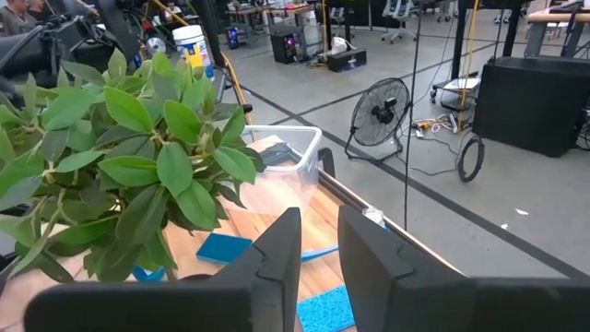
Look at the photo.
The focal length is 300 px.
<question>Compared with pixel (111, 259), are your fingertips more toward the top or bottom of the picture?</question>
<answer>Top.</answer>
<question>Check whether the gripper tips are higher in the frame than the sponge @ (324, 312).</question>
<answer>Yes.</answer>
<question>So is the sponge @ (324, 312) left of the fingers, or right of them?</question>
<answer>Right.</answer>
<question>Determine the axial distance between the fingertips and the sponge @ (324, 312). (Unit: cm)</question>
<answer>26.3 centimeters.</answer>
